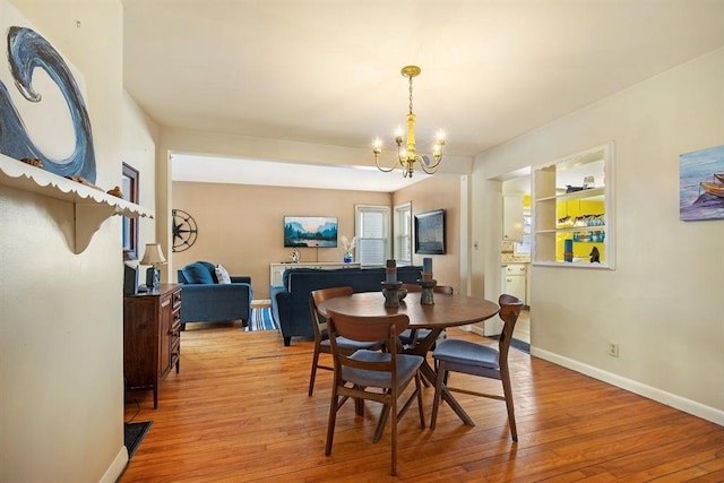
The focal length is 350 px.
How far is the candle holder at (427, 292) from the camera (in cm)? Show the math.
Opposite edges: (428, 279), (428, 305)
True size: about 19.1 cm
Apparent size = 305 - 279 = 26 px
Distance = focal length * true size / apparent size = 350 * 19.1 / 26 = 257.1 cm
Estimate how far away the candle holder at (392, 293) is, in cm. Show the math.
Opposite edges: (391, 281), (391, 308)
True size: about 18.7 cm
Apparent size = 308 - 281 = 27 px
Distance = focal length * true size / apparent size = 350 * 18.7 / 27 = 242.4 cm
